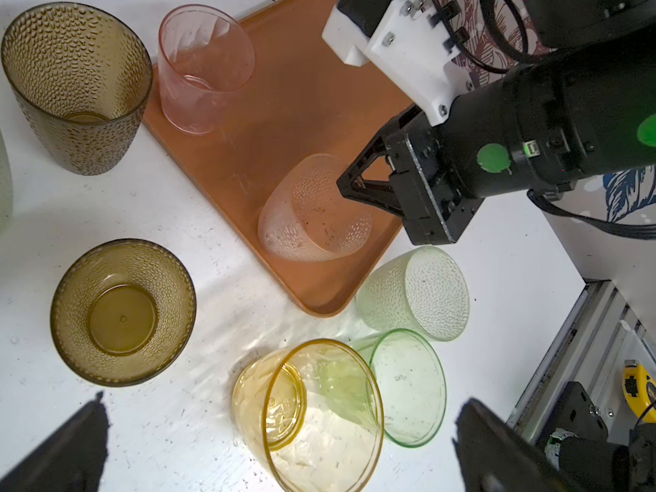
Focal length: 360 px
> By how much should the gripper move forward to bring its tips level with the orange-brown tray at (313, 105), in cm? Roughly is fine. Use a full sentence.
The forward distance from the fingertips along the gripper's pointing direction to the orange-brown tray at (313, 105) is 35 centimeters.
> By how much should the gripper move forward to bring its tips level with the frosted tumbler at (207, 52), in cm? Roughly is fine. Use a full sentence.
The forward distance from the fingertips along the gripper's pointing direction to the frosted tumbler at (207, 52) is 28 centimeters.
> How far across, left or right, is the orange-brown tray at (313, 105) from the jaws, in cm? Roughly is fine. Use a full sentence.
The left/right displacement of the orange-brown tray at (313, 105) relative to the tool tip is 4 centimeters to the right.
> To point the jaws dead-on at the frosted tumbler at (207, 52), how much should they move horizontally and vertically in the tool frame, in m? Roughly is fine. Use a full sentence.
Move the gripper 0.06 meters to the left and 0.06 meters up.
